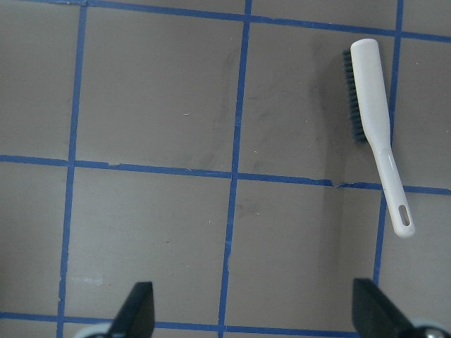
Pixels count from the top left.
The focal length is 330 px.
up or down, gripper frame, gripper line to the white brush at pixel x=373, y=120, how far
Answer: 9.6 centimetres up.
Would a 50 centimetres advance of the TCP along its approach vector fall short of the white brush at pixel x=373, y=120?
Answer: No.
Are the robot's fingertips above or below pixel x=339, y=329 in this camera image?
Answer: Above.
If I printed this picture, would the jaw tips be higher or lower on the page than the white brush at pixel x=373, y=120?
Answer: Lower.
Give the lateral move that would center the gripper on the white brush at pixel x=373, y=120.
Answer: 18.8 centimetres right.
